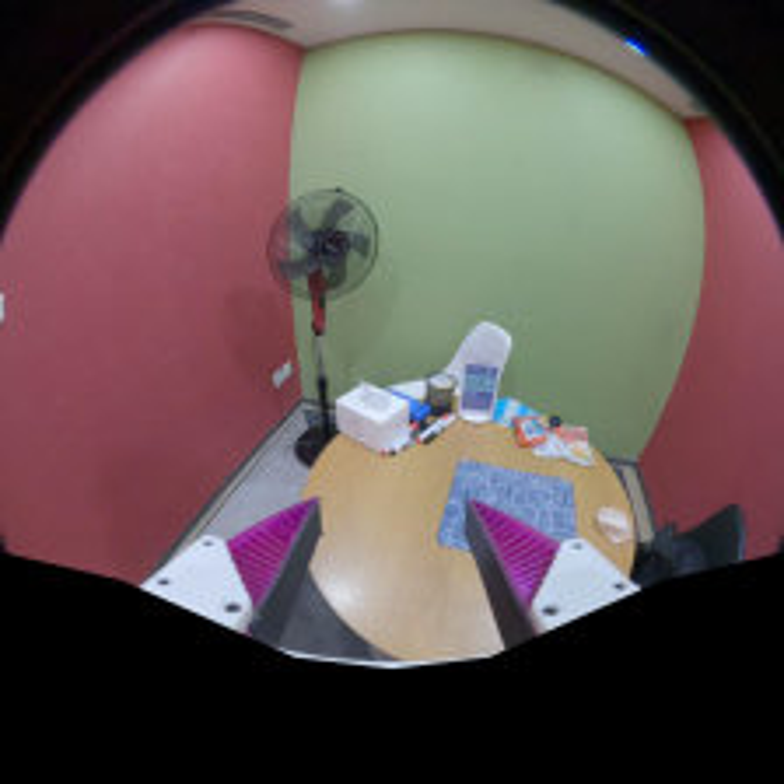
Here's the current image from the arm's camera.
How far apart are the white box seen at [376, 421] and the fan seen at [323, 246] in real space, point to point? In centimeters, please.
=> Roughly 69.8 centimeters
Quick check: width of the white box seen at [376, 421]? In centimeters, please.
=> Roughly 17.4 centimeters
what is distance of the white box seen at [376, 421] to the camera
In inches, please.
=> Roughly 27.1 inches
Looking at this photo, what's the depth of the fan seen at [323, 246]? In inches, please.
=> Roughly 39.4 inches
